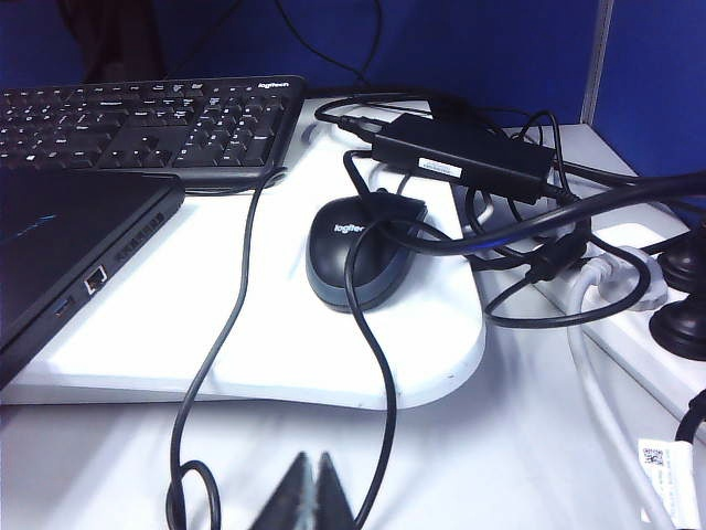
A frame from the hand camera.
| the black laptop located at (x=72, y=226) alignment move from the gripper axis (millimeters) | 177 to the left, 65 down |
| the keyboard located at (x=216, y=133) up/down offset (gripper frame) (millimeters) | 44 down |
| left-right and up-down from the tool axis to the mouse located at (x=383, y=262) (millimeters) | 18 to the right, 51 down |
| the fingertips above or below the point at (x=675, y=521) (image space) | above |
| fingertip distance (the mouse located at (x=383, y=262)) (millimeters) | 164 |
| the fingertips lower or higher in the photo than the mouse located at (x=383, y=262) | lower |
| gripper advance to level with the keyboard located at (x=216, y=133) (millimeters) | 348 |
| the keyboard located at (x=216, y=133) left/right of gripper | left |
